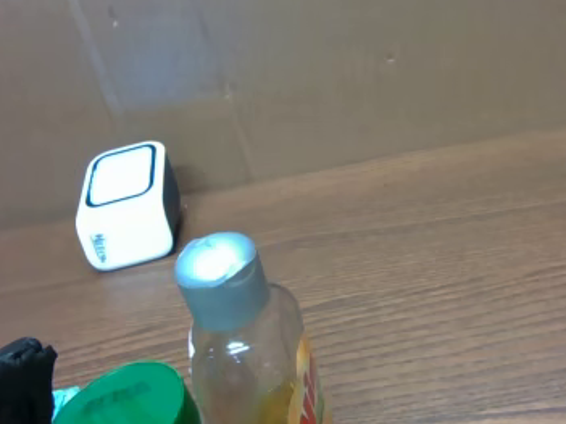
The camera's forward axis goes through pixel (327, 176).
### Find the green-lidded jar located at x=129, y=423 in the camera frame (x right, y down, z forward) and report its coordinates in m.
-0.089, 0.111, 0.234

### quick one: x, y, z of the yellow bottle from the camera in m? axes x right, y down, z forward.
-0.027, 0.070, 0.193

